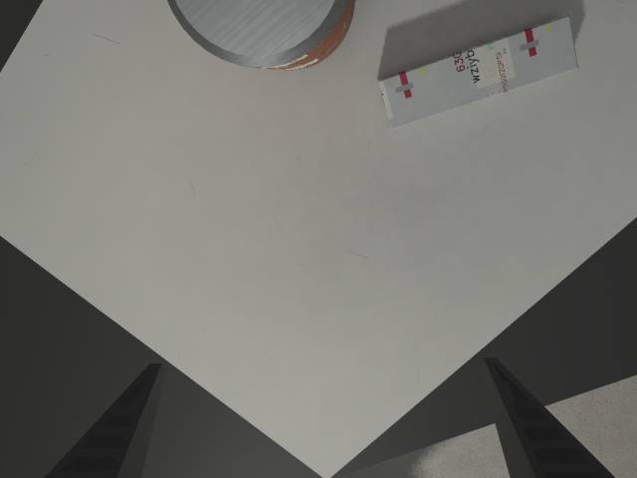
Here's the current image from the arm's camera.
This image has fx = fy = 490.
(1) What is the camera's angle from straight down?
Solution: 19 deg
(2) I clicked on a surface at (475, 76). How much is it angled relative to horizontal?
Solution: 0 deg
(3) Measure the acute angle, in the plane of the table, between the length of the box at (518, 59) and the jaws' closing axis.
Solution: 17 deg
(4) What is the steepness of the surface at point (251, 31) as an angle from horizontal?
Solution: 0 deg
